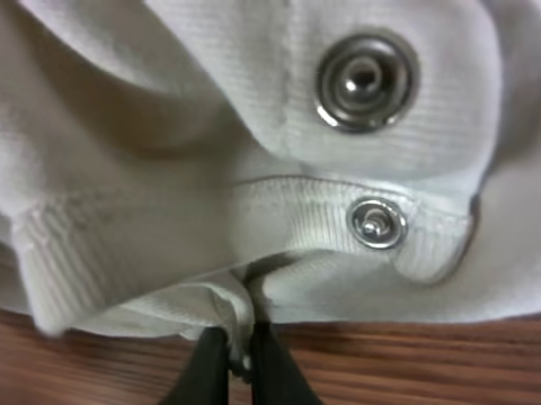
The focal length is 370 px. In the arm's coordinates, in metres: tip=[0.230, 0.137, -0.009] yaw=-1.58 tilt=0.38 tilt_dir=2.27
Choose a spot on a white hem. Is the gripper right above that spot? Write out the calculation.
White hem: at (228, 304)
Going straight down, the gripper lands at: (253, 314)
Gap right in the picture: about -0.006 m
Gap up in the picture: about 0.007 m
Picture right, in the arm's axes = (cos(yaw), sin(yaw)) = (cos(-1.58), sin(-1.58)) = (-0.009, -1.000)
Picture up, in the arm's axes = (-sin(yaw), cos(yaw)) = (1.000, -0.009)
Move = gap right * picture right + gap up * picture up = -0.006 * (-0.009, -1.000) + 0.007 * (1.000, -0.009) = (0.007, 0.006) m
Target = tip + move = (0.230, 0.137) + (0.007, 0.006) = (0.237, 0.143) m
Distance to move = sqrt(0.007^2 + 0.006^2) = 0.009 m
Lined up (within 0.02 m)? 0.009 < 0.02, so yes
